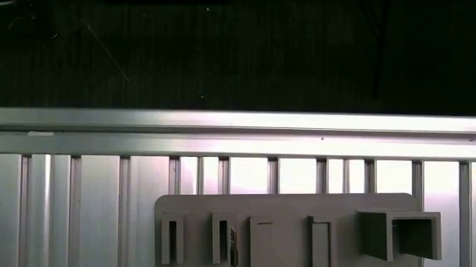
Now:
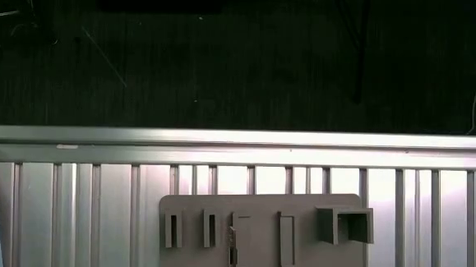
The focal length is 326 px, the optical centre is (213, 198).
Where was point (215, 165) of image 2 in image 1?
[227, 157]
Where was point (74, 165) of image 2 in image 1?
[47, 157]
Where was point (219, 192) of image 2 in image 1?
[231, 191]
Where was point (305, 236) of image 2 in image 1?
[343, 248]
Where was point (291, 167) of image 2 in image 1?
[324, 159]
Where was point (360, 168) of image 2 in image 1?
[413, 160]
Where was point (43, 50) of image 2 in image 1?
[41, 44]
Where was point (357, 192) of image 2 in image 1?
[410, 191]
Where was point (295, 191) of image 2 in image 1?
[329, 190]
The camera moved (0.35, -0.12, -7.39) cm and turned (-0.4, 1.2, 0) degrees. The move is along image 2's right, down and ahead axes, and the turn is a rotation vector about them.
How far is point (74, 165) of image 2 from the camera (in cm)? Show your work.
Match in image 1: (47, 157)
Lens distortion: small
Corrected for the turn = (47, 157) rotated by (0.4, -1.2, 0) degrees = (38, 154)
Shift in x = 38 - 74 = -36 px
Pixels from centre = 38 - 213 = -175 px
Depth = (focal length * move right - pixels from centre * move ahead) / shift = (326 * 0.35 - (-175) * (-7.39)) / (-36) = (114.1 - 1293.25) / (-36) = -1179.15 / (-36) = 32.8 cm
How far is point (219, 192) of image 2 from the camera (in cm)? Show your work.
Match in image 1: (231, 191)
Lens distortion: small
Corrected for the turn = (231, 191) rotated by (0.4, -1.2, 0) degrees = (224, 189)
Shift in x = 224 - 219 = 5 px, too small to triangulate
Depth by eye ~ 33.4 cm
